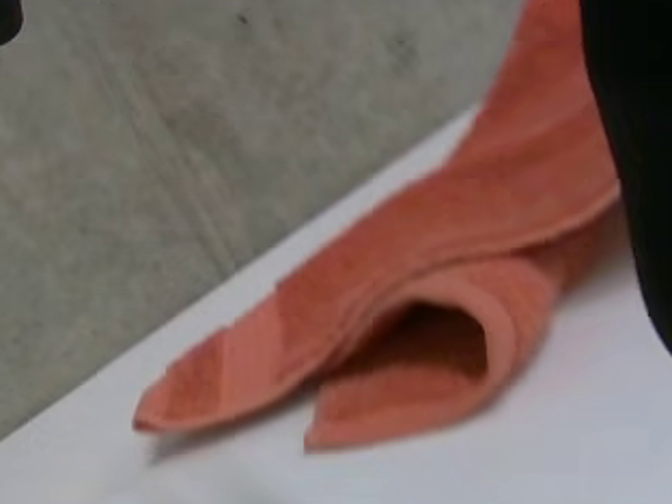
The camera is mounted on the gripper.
please estimate depth for pixel column 255, row 162
a: 61.7 centimeters
b: 98.9 centimeters
a
between pixel column 569, row 451 and pixel column 304, row 173 which is further from camera
a: pixel column 569, row 451
b: pixel column 304, row 173
b
Tell me if pixel column 287, row 35 is farther away than pixel column 384, row 459.
a: No
b: Yes
b
